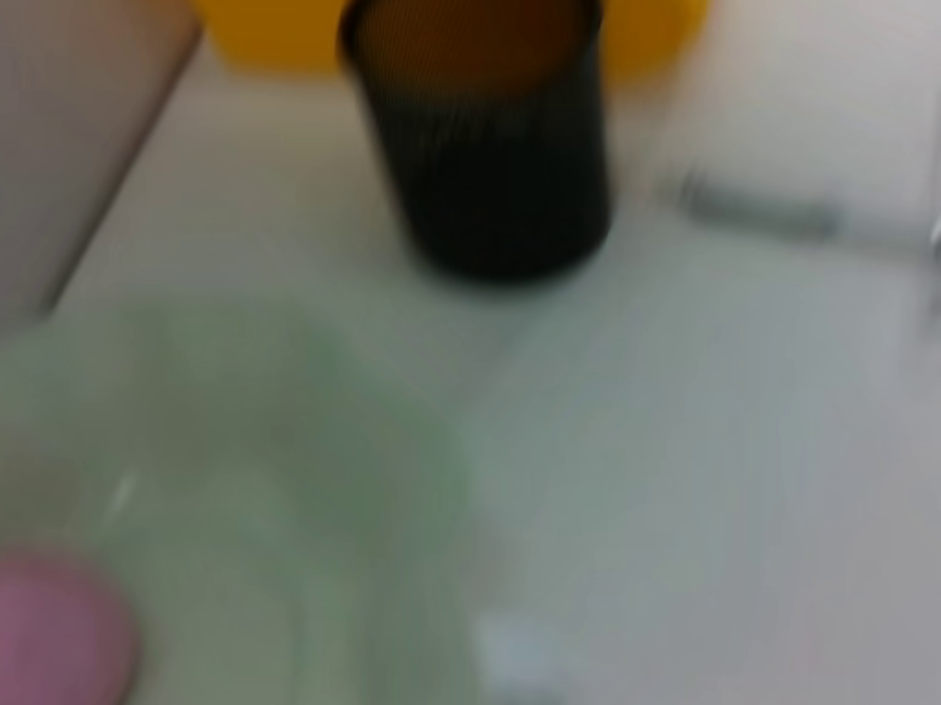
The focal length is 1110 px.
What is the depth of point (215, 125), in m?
0.493
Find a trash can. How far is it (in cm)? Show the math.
Position in the image: (471, 46)
Endpoints: (370, 116), (600, 105)
Size in pixels = √((600 − 370)² + (116 − 105)²) = 230 px
Actual size ≈ 7.3 cm
Depth = focal length × actual size ÷ size in pixels = 1110 × 7.3 ÷ 230 = 35.2 cm
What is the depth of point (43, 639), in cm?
31.7
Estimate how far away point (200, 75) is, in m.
0.516
